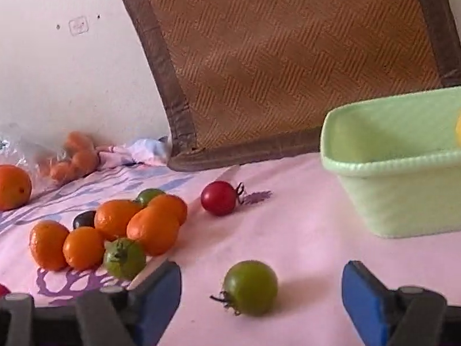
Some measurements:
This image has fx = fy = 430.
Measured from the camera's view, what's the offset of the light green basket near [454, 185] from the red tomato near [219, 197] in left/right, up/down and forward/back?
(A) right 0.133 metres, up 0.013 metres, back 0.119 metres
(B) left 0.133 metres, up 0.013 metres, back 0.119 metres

(A) right 0.133 metres, up 0.013 metres, back 0.119 metres

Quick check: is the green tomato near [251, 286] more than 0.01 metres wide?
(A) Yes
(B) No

(A) Yes

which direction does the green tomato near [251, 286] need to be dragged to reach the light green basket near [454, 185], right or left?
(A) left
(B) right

(B) right

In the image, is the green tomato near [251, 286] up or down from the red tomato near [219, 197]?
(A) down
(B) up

(A) down

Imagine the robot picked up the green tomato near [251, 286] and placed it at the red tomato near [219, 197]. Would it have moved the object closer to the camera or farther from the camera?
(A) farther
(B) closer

(A) farther

